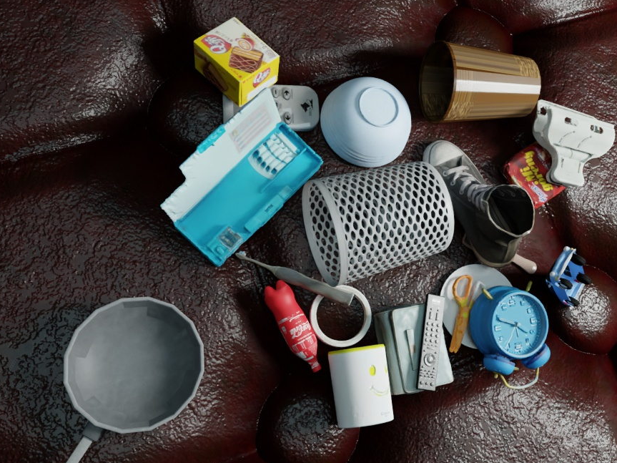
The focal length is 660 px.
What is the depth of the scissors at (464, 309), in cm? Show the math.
Edge pixels: (461, 275), (457, 352)
Real size parallel to the image plane ~ 12.0 cm
Size in the image = sqrt((461 - 457)**2 + (352 - 275)**2) = 77 px
Depth = focal length * real size / size in the image = 660 * 12.0 / 77 = 102.9 cm
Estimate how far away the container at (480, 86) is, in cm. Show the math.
Edge pixels: (418, 82), (541, 82)
Real size parallel to the image plane ~ 20.3 cm
Size in the image = 541 - 418 = 123 px
Depth = focal length * real size / size in the image = 660 * 20.3 / 123 = 108.9 cm
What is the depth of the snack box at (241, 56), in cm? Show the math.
Edge pixels: (207, 32), (268, 87)
Real size parallel to the image plane ~ 12.7 cm
Size in the image = sqrt((268 - 207)**2 + (87 - 32)**2) = 82 px
Depth = focal length * real size / size in the image = 660 * 12.7 / 82 = 102.2 cm
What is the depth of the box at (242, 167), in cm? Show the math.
Edge pixels: (180, 232), (291, 128)
Real size parallel to the image plane ~ 22.4 cm
Size in the image = sqrt((291 - 180)**2 + (232 - 128)**2) = 152 px
Depth = focal length * real size / size in the image = 660 * 22.4 / 152 = 97.3 cm
